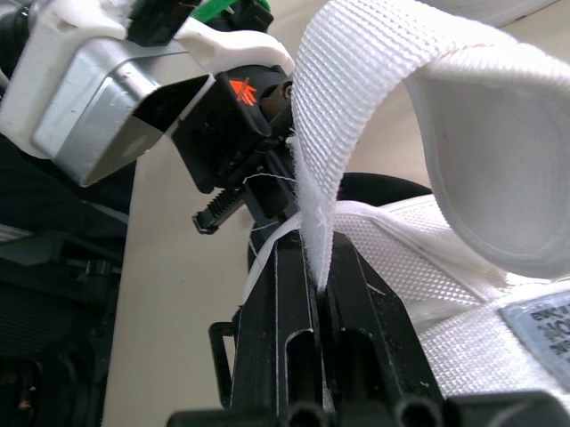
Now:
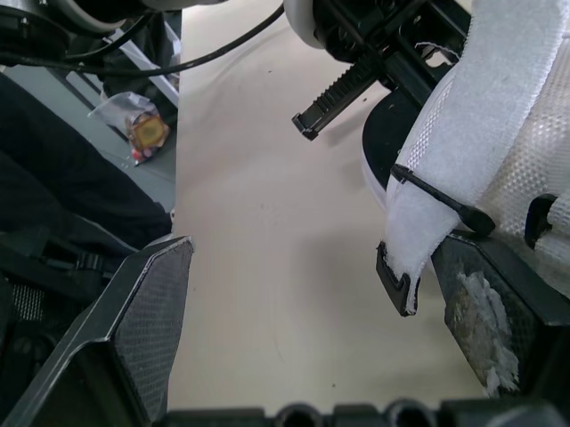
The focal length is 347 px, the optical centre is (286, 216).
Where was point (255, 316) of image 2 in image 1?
[163, 383]
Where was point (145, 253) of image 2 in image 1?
on the gripper
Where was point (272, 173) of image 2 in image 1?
[195, 248]
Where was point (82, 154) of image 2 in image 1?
hidden
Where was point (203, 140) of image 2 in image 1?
[152, 201]
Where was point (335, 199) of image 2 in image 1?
[235, 284]
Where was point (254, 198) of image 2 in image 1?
[179, 270]
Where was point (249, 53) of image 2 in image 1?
hidden
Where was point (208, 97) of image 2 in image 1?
[161, 154]
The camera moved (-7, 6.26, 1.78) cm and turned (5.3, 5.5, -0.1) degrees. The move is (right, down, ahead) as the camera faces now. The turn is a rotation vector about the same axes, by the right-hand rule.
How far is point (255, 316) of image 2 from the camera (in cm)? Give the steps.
Same point in image 1: (163, 383)
Lens distortion: small
Corrected for the turn = (163, 383) rotated by (-5.3, -5.5, 0.1) degrees = (116, 432)
Shift in x = 116 − 255 = -139 px
Pixels from centre = 116 − 286 = -170 px
Depth = (focal length × move right − pixels from centre × move ahead) ÷ shift = (347 × (-7) − (-170) × 1.78) ÷ (-139) = (-2429 − (-302.6)) ÷ (-139) = -2126.4 ÷ (-139) = 15.3 cm
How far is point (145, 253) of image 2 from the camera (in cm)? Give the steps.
Same point in image 1: it moves with the camera, so can't triangulate
Estimated depth ≈ 8.1 cm
